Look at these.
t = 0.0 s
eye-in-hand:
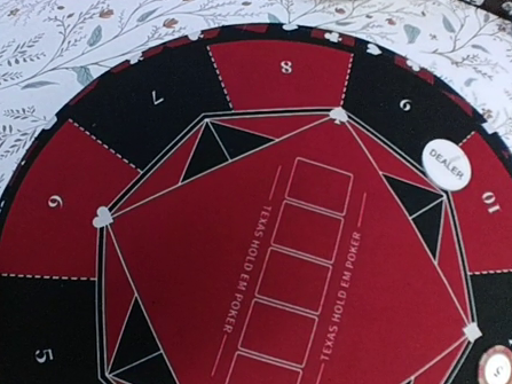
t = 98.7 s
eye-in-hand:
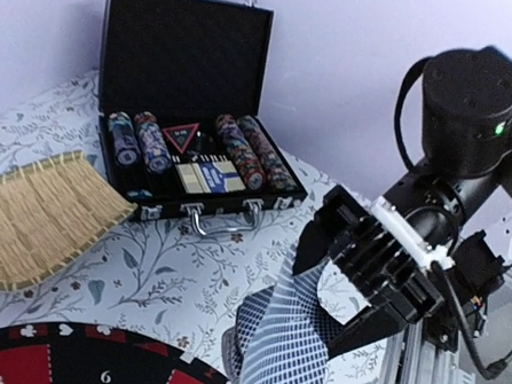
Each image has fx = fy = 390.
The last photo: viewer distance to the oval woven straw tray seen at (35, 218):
42.7 cm
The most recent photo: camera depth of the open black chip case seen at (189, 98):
65.7 cm
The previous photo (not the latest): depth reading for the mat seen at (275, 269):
26.2 cm
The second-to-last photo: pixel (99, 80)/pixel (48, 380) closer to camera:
pixel (48, 380)
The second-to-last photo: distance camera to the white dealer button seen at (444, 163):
30.4 cm
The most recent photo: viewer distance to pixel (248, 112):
72.8 cm
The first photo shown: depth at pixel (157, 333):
24.0 cm
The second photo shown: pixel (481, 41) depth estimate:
55.8 cm
